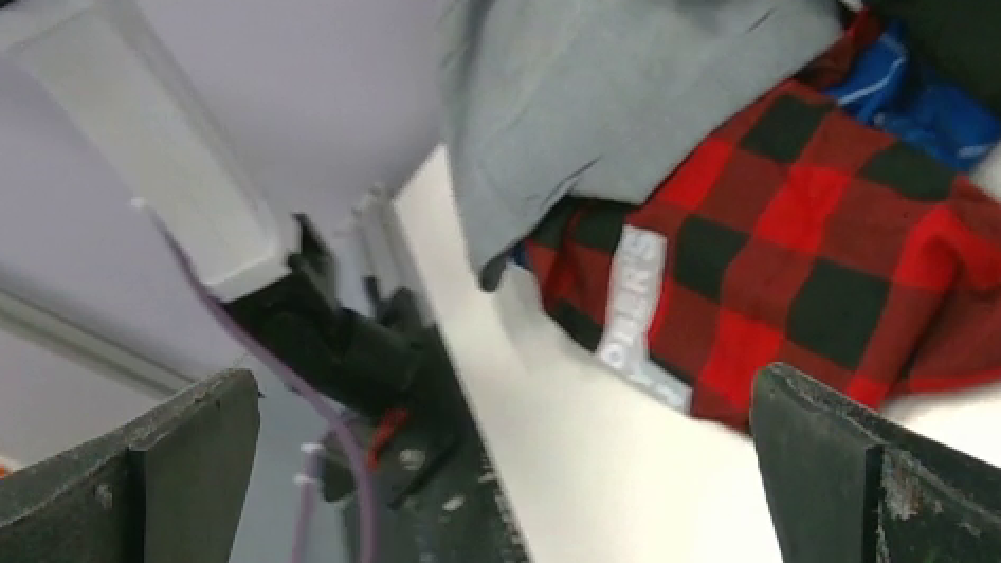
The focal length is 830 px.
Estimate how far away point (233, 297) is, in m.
0.496
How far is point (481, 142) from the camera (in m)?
0.544
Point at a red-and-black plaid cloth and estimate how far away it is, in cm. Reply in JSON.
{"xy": [807, 240], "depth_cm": 34.8}
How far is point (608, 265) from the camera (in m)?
0.439
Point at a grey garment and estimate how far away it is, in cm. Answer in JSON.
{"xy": [591, 64], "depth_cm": 48.5}
